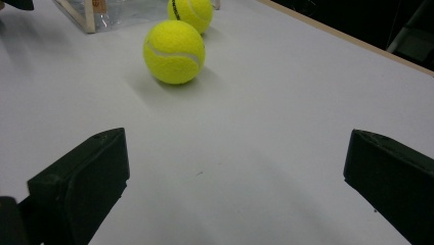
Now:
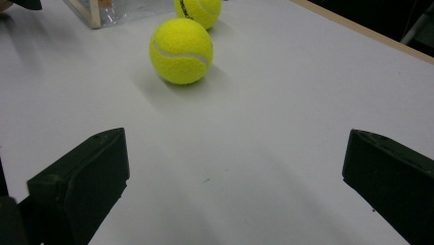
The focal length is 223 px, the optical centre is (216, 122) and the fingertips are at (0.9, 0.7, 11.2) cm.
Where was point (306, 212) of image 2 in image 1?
[302, 211]
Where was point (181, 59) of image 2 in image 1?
[174, 58]
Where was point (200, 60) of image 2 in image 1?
[192, 59]
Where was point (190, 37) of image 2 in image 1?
[183, 37]
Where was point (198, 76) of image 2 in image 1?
[190, 75]
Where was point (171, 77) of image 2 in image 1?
[164, 76]
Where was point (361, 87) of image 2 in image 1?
[352, 90]
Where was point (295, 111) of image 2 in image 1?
[287, 112]
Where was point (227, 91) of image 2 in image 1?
[219, 91]
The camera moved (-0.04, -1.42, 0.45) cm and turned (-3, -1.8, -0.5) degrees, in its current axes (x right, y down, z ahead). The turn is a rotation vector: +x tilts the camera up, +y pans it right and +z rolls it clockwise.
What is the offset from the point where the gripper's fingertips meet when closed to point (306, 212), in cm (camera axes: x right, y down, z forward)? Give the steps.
Match in image 1: (302, 211)
Lens distortion: small, but there's too little parallax to triangulate reliably
Depth ≈ 17.0 cm
Right of the camera = (x − centre x) × depth / focal length = (306 − 216) × 17.0 / 223 = 6.9 cm
Down from the camera = (y − centre y) × depth / focal length = (212 − 122) × 17.0 / 223 = 6.9 cm
From the fingertips = (right, down, depth) − fingertips = (6.9, 6.9, 17.0) − (0.9, 0.7, 11.2) = (6.0, 6.2, 5.8) cm
Would closing now pinch that exact spot? no
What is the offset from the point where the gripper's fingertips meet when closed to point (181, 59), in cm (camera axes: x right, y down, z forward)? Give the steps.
Match in image 1: (174, 58)
Lens distortion: small
Without the rotation = (174, 58) rotated by (3, 1.8, 0.5) degrees = (181, 45)
Disparity in y = 45 − 59 = -14 px
Pixels from centre = 45 − 122 = -77 px
Depth = (focal length × move down − pixels from centre × move ahead) / disparity = (223 × (-1.42) − (-77) × 0.45) / (-14) = (-316.66 − (-34.65)) / (-14) = -282.01 / (-14) = 20.1 cm
Right of the camera = (x − centre x) × depth / focal length = (181 − 216) × 20.1 / 223 = -3.2 cm
Down from the camera = (y − centre y) × depth / focal length = (59 − 122) × 20.1 / 223 = -5.7 cm
From the fingertips = (right, down, depth) − fingertips = (-3.2, -5.7, 20.1) − (0.9, 0.7, 11.2) = (-4.1, -6.4, 8.9) cm
Would closing now pinch that exact spot? no
